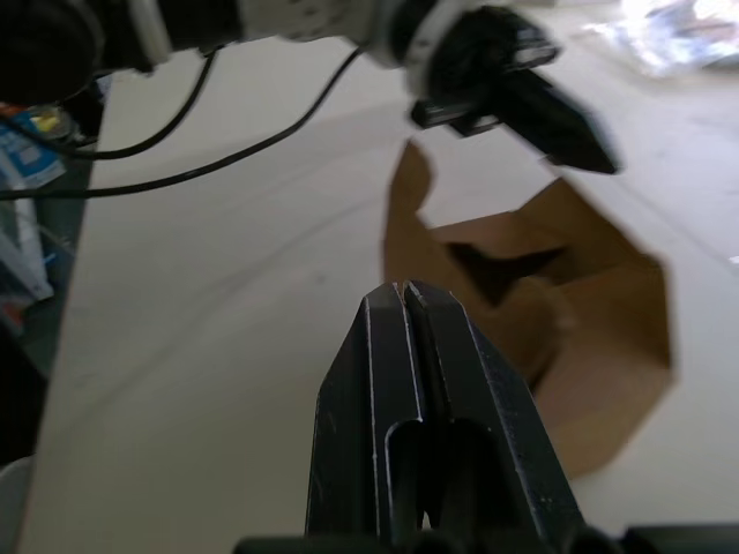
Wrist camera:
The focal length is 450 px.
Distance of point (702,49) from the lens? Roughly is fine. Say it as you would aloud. four hundred twenty-nine millimetres
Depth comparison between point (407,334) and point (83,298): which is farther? point (83,298)
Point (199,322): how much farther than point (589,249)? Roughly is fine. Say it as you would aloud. ninety-five millimetres
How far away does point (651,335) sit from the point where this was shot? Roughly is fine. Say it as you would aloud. one hundred forty-nine millimetres
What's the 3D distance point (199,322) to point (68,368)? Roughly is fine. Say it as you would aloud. seventy-five millimetres
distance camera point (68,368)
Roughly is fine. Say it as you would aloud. two hundred fifty-seven millimetres
